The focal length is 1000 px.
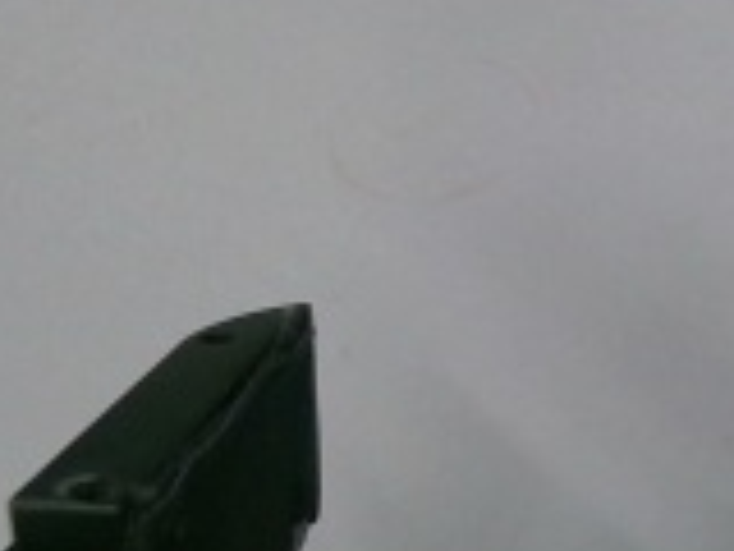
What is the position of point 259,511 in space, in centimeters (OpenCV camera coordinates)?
(-0.8, 1.9, 8.3)

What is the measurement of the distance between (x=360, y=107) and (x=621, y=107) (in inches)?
1.98

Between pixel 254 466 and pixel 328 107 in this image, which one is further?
pixel 328 107

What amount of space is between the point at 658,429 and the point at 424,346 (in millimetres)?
39

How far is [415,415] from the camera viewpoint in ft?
0.492

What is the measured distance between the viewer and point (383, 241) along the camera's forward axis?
17.3 centimetres

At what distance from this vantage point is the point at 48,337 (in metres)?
0.179

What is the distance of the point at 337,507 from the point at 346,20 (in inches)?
4.36

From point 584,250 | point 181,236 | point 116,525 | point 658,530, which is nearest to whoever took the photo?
point 116,525

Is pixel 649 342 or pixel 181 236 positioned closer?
pixel 649 342

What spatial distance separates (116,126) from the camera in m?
0.210

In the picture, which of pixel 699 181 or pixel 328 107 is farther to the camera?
pixel 328 107

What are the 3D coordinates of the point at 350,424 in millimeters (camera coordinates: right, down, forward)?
(-2, 22, 152)

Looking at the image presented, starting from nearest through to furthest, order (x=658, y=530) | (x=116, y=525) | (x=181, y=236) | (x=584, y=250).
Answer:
(x=116, y=525) → (x=658, y=530) → (x=584, y=250) → (x=181, y=236)

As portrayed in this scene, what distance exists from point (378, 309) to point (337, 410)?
19mm

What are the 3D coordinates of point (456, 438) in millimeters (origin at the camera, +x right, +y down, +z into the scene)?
(13, 24, 146)

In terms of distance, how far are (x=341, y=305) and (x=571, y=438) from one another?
4.6 cm

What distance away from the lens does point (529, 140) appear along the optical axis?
0.589 feet

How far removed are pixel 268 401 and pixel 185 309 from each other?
0.092m

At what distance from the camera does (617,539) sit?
0.424 ft

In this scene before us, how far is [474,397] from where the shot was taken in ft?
0.488

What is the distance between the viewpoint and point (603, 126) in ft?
0.581

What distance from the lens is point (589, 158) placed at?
0.568 ft
